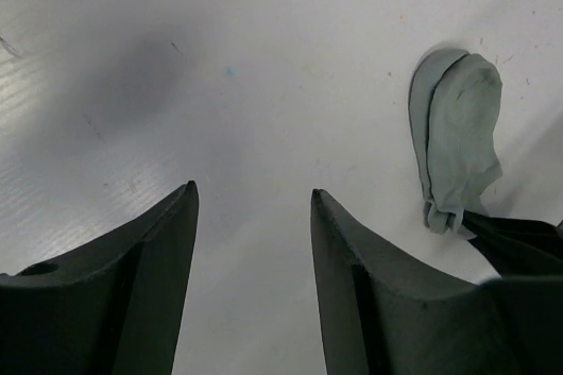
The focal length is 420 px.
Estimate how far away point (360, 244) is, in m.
0.091
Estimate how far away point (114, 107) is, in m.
0.233
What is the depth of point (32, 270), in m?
0.073
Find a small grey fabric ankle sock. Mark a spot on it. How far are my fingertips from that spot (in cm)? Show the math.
Where the fingertips would meet: pixel (253, 196), depth ≈ 14.9 cm
Small grey fabric ankle sock: pixel (455, 99), depth ≈ 31.9 cm
Forward = object depth - fingertip depth = 31.9 - 14.9 = 17.0 cm
Right of the fingertips ≈ 14.8 cm
Down from the fingertips ≈ -5.5 cm
Total distance = sqrt(forward^2 + right^2 + down^2) = sqrt(17.0^2 + 14.8^2 + (-5.5)^2) = 23.2 cm
